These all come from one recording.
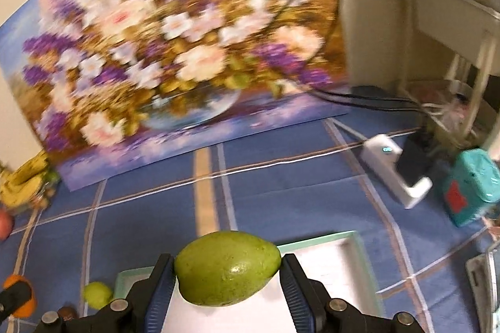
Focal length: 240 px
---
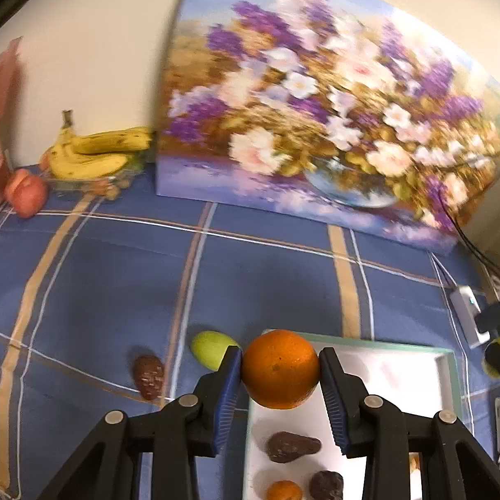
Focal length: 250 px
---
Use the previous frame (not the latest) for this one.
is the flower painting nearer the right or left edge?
left

